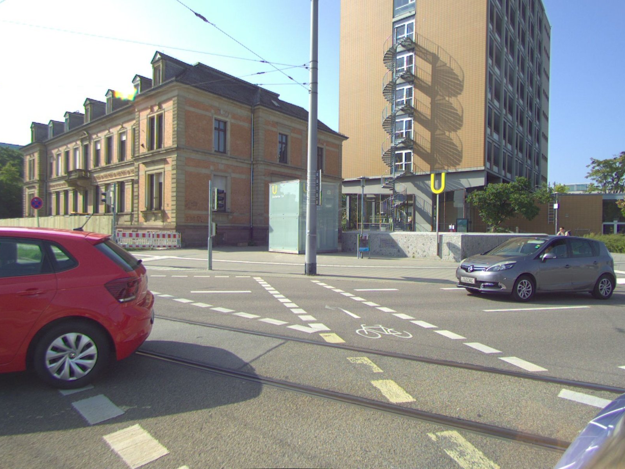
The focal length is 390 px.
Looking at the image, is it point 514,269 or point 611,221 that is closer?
point 514,269

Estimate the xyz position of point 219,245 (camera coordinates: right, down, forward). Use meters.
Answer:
(-6.95, 0.79, 28.44)

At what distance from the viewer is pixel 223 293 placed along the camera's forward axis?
30.3 feet

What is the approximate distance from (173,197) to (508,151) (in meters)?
41.0

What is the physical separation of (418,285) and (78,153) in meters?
38.8

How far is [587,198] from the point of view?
128ft

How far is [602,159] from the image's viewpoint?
77.9 metres

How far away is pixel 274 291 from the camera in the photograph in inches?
390

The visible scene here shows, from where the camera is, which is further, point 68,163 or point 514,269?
point 68,163

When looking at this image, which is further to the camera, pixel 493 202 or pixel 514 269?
pixel 493 202

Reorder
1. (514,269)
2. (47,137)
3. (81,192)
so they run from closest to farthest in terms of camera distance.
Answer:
(514,269) < (81,192) < (47,137)

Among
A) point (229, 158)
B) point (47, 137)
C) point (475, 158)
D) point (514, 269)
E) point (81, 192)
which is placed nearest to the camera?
point (514, 269)

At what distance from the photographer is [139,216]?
28.8m

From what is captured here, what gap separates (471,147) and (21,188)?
59633 mm

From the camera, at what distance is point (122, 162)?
32.3 metres

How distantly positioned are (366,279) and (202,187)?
1760cm

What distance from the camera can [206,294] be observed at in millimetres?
8844

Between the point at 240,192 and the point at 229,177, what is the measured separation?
1.54 meters

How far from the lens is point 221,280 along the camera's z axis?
1208 centimetres

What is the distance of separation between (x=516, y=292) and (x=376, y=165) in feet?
129

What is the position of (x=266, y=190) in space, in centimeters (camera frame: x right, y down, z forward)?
(-380, -348, 3139)

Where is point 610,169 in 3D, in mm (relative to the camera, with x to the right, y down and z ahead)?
(57047, -12084, 77733)

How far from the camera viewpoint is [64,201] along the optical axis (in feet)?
135
